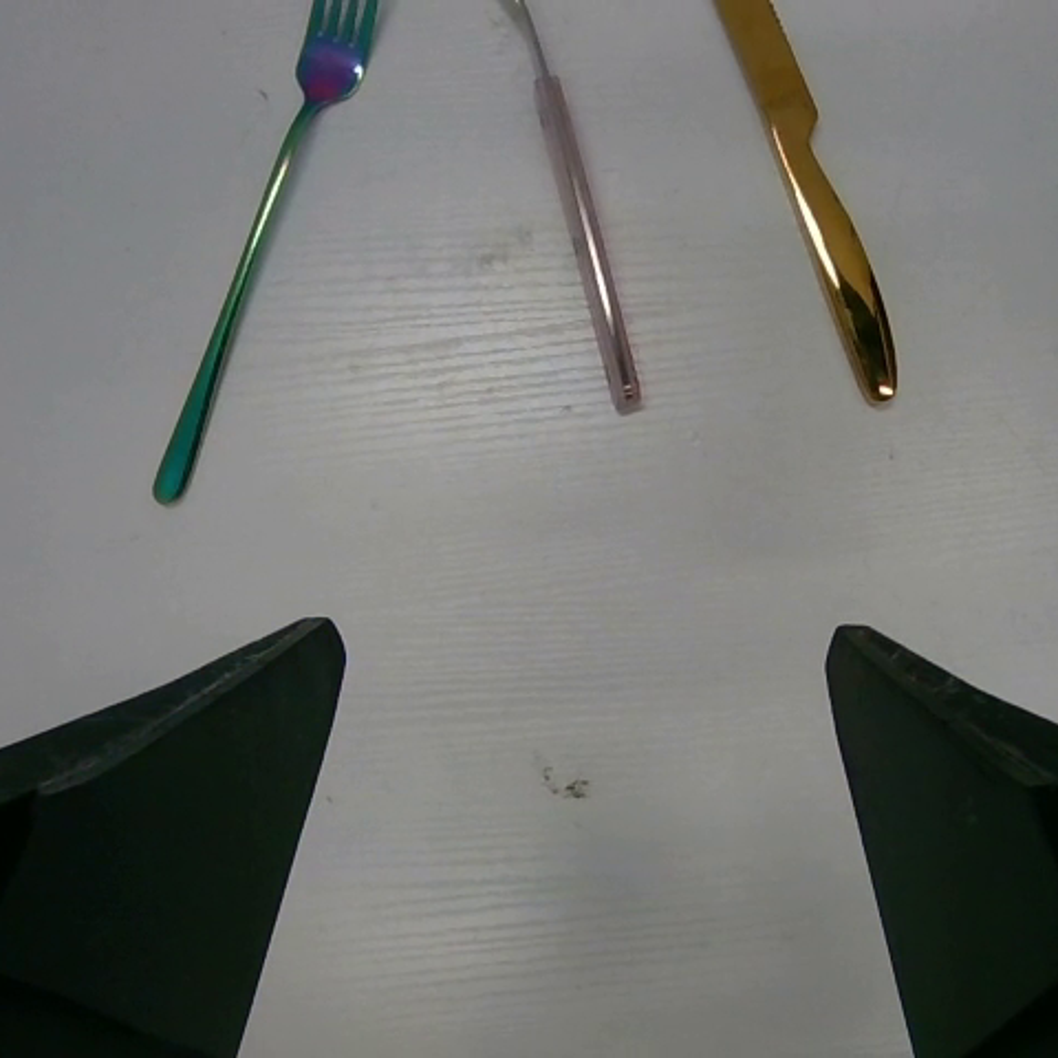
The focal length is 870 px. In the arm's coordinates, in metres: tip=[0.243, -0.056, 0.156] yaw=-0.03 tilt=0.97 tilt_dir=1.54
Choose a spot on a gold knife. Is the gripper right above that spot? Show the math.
Gold knife: pixel (812, 186)
Spot straight below the gripper: (595, 629)
Offset right in the picture ~ 0.073 m
Offset up in the picture ~ 0.153 m
Picture right, in the arm's axes = (cos(yaw), sin(yaw)) = (cos(-0.03), sin(-0.03)) = (1.000, -0.030)
Picture up, in the arm's axes = (-sin(yaw), cos(yaw)) = (0.030, 1.000)
Move = offset right * picture right + offset up * picture up = 0.073 * (1.000, -0.030) + 0.153 * (0.030, 1.000) = (0.078, 0.151) m
Goal = tip + move = (0.243, -0.056) + (0.078, 0.151) = (0.321, 0.095) m
Length of the move = sqrt(0.078**2 + 0.151**2) = 0.170 m
Lined up (within 0.02 m)? 0.170 >= 0.02, so no
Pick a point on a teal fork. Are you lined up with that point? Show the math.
Teal fork: pixel (252, 252)
Spot straight below the gripper: (595, 629)
Offset right in the picture ~ -0.122 m
Offset up in the picture ~ 0.130 m
Picture right, in the arm's axes = (cos(yaw), sin(yaw)) = (cos(-0.03), sin(-0.03)) = (1.000, -0.030)
Picture up, in the arm's axes = (-sin(yaw), cos(yaw)) = (0.030, 1.000)
Move = offset right * picture right + offset up * picture up = -0.122 * (1.000, -0.030) + 0.130 * (0.030, 1.000) = (-0.118, 0.134) m
Goal = tip + move = (0.243, -0.056) + (-0.118, 0.134) = (0.125, 0.078) m
Length of the move = sqrt((-0.118)**2 + 0.134**2) = 0.179 m
Lined up (within 0.02 m)? 0.179 >= 0.02, so no
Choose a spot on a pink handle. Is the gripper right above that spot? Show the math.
Pink handle: pixel (585, 245)
Spot straight below the gripper: (595, 629)
Offset right in the picture ~ -0.005 m
Offset up in the picture ~ 0.132 m
Picture right, in the arm's axes = (cos(yaw), sin(yaw)) = (cos(-0.03), sin(-0.03)) = (1.000, -0.030)
Picture up, in the arm's axes = (-sin(yaw), cos(yaw)) = (0.030, 1.000)
Move = offset right * picture right + offset up * picture up = -0.005 * (1.000, -0.030) + 0.132 * (0.030, 1.000) = (-0.001, 0.132) m
Goal = tip + move = (0.243, -0.056) + (-0.001, 0.132) = (0.242, 0.076) m
Length of the move = sqrt((-0.001)**2 + 0.132**2) = 0.132 m
Lined up (within 0.02 m)? 0.132 >= 0.02, so no
